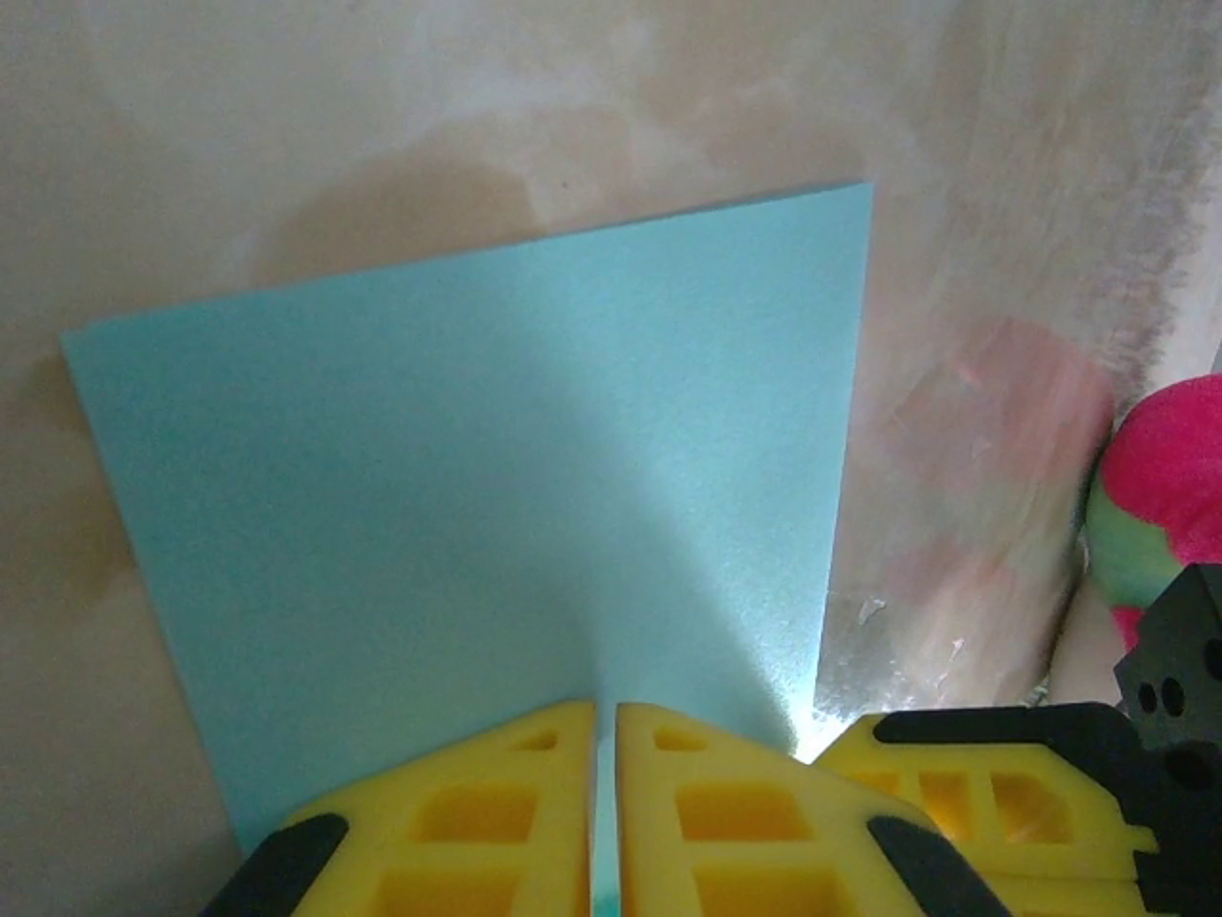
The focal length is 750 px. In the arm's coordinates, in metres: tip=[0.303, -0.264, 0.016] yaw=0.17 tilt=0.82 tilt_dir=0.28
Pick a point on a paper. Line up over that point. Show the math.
Paper: pixel (440, 497)
Where the gripper would land: (587, 727)
Gap right in the image ≈ -0.020 m
Gap up in the image ≈ 0.039 m
Image right, in the arm's axes = (cos(yaw), sin(yaw)) = (cos(0.17), sin(0.17)) = (0.986, 0.169)
Image up, in the arm's axes = (-sin(yaw), cos(yaw)) = (-0.169, 0.986)
Move = gap right · image right + gap up · image up = -0.020 · (0.986, 0.169) + 0.039 · (-0.169, 0.986) = (-0.026, 0.035) m
New position = tip + move = (0.303, -0.264) + (-0.026, 0.035) = (0.277, -0.229) m
Length of the move = √((-0.026)² + 0.035²) = 0.044 m
Lined up before moving (within 0.02 m)? 0.044 ≥ 0.02, so no
